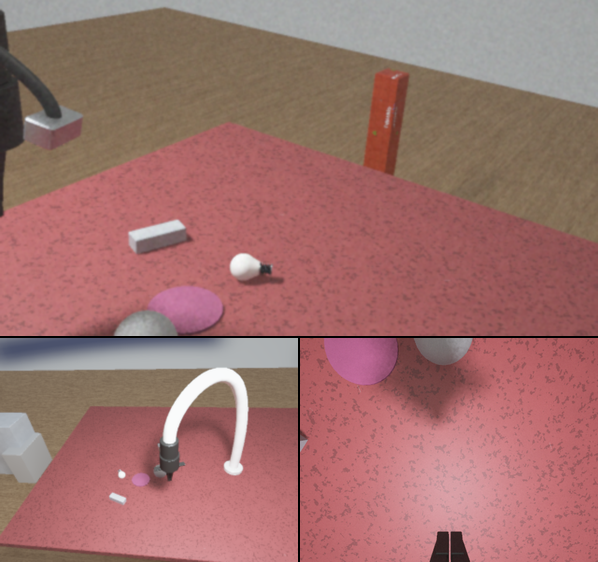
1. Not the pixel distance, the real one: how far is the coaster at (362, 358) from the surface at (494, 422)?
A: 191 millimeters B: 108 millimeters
A
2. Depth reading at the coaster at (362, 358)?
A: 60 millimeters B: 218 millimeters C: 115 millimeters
B
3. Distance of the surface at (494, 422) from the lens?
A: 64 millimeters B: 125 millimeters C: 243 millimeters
C
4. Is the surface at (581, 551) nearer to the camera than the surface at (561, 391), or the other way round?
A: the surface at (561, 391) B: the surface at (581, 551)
A
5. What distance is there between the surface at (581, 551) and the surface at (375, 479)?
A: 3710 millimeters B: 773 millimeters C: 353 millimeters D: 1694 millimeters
C
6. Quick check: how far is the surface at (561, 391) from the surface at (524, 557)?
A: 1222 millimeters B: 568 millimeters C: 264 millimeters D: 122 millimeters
C
